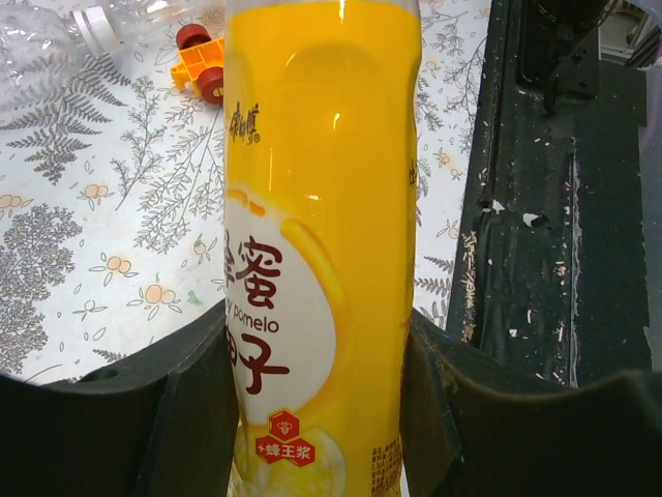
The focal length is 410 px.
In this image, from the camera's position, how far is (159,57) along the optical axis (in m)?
0.340

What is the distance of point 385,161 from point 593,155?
0.337m

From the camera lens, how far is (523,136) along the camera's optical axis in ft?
1.116

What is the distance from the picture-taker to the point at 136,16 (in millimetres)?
335

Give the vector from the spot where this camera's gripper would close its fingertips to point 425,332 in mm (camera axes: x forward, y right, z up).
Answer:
(-47, 27, -2)

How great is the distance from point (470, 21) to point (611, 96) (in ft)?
0.472

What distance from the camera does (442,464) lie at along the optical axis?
0.255ft

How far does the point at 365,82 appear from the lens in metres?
0.074

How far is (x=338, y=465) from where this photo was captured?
0.093 m

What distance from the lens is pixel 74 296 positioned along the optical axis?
0.267m

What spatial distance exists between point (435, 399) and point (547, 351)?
0.239 metres

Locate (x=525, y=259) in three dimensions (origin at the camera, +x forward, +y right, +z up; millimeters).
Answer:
(301, 152, -5)

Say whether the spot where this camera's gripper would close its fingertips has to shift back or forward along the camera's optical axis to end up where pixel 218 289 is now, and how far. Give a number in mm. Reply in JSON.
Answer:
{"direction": "forward", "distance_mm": 126}

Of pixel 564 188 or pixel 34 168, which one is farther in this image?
pixel 564 188

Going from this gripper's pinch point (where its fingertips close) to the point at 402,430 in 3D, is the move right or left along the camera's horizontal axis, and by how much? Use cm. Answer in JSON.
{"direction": "right", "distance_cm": 2.4}

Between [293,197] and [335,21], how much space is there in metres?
0.032

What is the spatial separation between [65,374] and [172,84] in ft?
0.760

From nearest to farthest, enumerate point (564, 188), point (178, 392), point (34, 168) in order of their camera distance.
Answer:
point (178, 392), point (34, 168), point (564, 188)

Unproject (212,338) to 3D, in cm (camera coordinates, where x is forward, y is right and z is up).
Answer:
(9.9, -2.7, -2.1)

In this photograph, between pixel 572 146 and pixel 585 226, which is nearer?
pixel 585 226

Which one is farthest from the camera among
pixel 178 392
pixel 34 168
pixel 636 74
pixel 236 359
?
pixel 636 74

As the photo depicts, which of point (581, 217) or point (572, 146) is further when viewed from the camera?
point (572, 146)

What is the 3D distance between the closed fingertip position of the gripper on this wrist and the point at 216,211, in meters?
0.171

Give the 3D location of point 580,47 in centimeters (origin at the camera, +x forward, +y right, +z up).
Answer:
(36.7, 23.6, 18.8)

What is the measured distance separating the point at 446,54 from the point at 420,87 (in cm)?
4.8

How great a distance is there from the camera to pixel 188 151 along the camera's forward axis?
0.311 m

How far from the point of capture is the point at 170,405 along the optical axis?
0.070 metres
